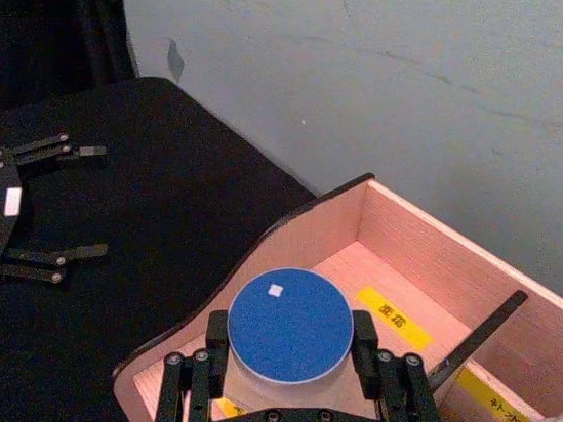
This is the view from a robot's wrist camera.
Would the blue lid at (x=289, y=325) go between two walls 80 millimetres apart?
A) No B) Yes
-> B) Yes
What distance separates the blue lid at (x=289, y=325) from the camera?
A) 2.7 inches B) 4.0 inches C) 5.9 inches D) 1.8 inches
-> C) 5.9 inches
